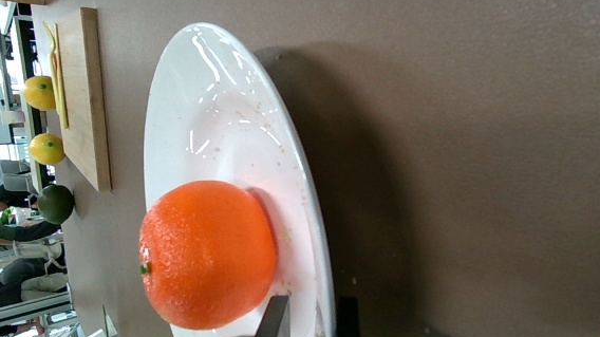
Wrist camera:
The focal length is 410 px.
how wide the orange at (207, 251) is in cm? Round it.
About 6 centimetres, judging by the image.

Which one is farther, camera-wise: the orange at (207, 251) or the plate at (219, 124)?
The plate is deeper.

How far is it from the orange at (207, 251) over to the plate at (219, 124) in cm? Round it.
It comes to 8 centimetres.

